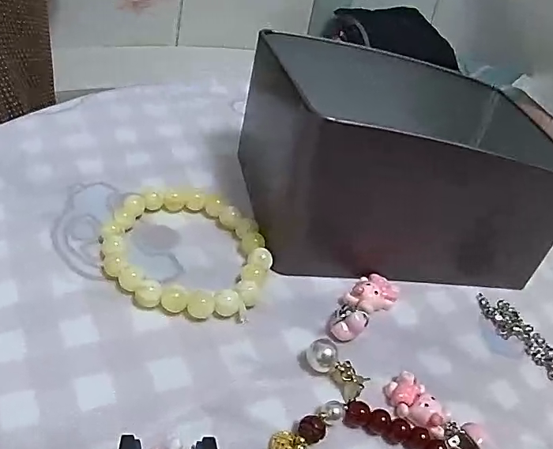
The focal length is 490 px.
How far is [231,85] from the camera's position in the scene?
0.319 meters

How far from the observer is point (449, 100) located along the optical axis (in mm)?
256

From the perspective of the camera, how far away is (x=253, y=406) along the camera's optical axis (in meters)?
0.140

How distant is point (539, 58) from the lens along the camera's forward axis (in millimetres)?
1622

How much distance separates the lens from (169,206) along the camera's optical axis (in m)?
0.201

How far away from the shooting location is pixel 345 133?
0.153 metres

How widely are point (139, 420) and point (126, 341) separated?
2.9 cm

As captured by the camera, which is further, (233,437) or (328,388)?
(328,388)

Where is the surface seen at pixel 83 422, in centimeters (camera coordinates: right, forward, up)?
(-5.4, 12.1, -5.5)

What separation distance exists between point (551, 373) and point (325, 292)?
113 millimetres

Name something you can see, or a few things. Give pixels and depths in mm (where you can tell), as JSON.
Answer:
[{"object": "grey box", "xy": [396, 201], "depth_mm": 174}, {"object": "yellow bracelet", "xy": [186, 252]}]

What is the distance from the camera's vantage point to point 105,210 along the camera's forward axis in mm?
195

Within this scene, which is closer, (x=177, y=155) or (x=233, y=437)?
(x=233, y=437)

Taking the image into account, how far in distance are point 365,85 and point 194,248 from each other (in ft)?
0.413

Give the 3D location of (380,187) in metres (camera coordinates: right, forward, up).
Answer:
(0.037, 0.169, 0.014)

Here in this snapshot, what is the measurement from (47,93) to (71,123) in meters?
0.703

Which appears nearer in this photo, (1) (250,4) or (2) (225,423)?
(2) (225,423)

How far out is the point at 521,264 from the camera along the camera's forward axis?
0.213 m
